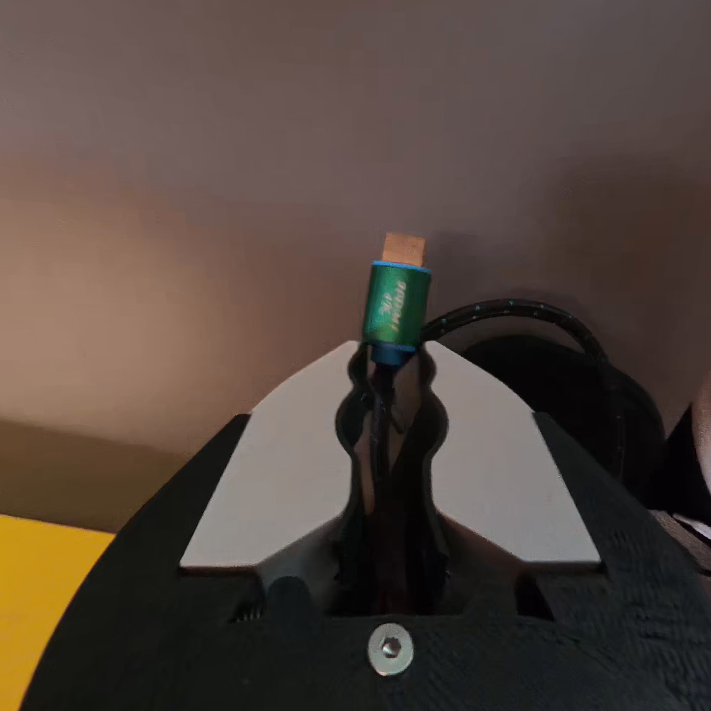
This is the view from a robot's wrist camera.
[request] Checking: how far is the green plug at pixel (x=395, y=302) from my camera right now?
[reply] 12.7 centimeters
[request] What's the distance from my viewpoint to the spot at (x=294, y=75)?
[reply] 15.8 centimeters
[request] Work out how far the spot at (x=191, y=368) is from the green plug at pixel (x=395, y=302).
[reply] 9.7 centimeters
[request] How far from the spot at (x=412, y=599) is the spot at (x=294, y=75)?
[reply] 22.7 centimeters
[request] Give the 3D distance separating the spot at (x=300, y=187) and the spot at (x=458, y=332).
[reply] 8.9 centimeters
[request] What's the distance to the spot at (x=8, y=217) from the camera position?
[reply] 16.2 centimeters
